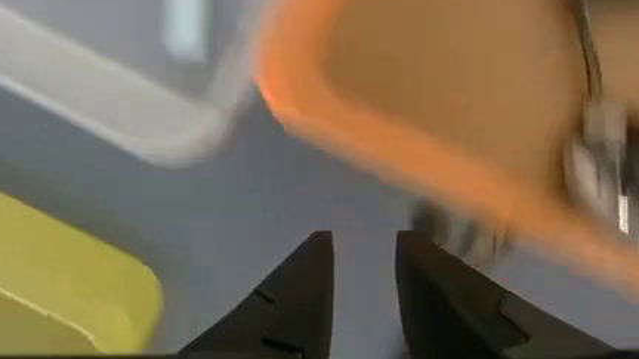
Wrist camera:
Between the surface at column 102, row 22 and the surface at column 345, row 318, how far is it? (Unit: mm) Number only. 167
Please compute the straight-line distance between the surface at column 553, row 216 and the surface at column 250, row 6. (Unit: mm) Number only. 152
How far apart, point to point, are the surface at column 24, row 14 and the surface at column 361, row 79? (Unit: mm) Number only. 148
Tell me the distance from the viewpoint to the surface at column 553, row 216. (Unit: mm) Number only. 196
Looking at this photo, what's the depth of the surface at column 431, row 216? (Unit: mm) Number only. 204
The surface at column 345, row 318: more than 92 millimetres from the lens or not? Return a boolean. True
